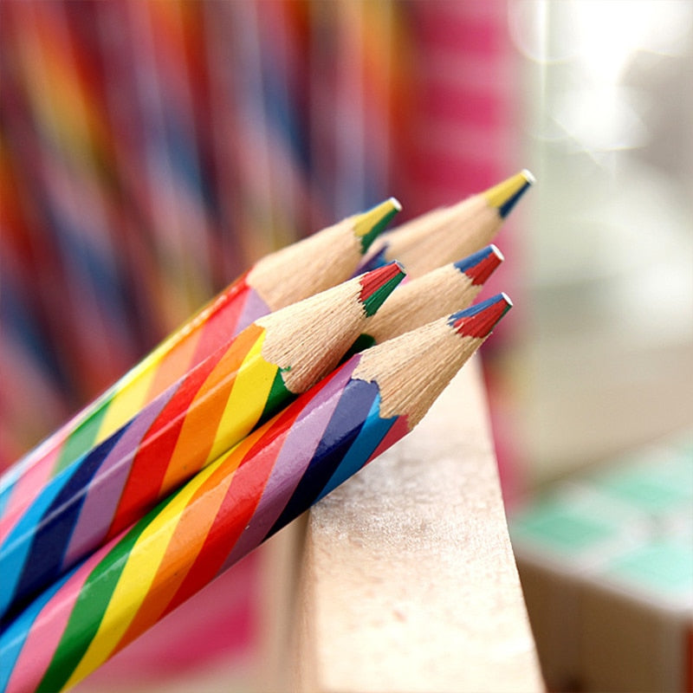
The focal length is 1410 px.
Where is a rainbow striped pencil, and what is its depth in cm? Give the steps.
Position in the image: (449, 230)
Opposite edges: (357, 270), (534, 180)
Apparent size = √((534 - 357)² + (270 - 180)²) = 199 px
Actual size ≈ 1.8 cm
Distance = focal length × actual size / apparent size = 1410 × 1.8 / 199 = 12.8 cm
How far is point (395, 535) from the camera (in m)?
0.113
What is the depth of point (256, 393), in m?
0.115
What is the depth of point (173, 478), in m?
0.118
